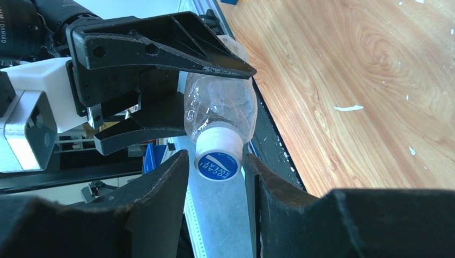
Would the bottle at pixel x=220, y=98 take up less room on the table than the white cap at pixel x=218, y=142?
no

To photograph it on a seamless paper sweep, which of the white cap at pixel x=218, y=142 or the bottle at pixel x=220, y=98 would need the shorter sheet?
the white cap

